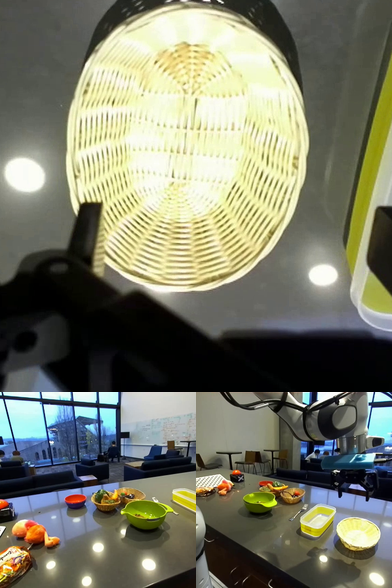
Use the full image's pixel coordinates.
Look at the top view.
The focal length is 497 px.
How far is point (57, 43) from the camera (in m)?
0.366
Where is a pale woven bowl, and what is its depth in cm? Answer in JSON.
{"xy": [182, 150], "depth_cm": 39.6}
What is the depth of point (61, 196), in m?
0.443
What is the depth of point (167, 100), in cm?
37.3
